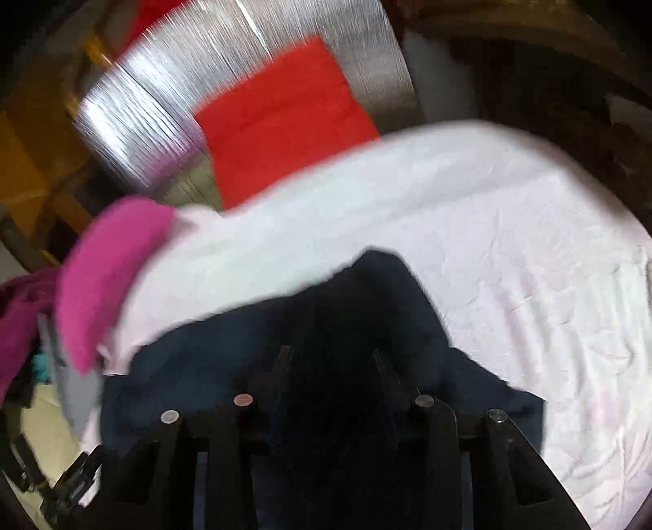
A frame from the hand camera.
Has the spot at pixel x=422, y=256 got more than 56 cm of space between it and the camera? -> No
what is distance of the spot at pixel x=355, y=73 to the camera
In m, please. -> Roughly 0.50 m
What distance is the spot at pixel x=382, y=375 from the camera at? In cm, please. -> Roughly 9 cm
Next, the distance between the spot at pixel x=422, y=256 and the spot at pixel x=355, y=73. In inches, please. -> Roughly 24 in
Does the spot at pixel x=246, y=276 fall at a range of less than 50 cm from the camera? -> Yes
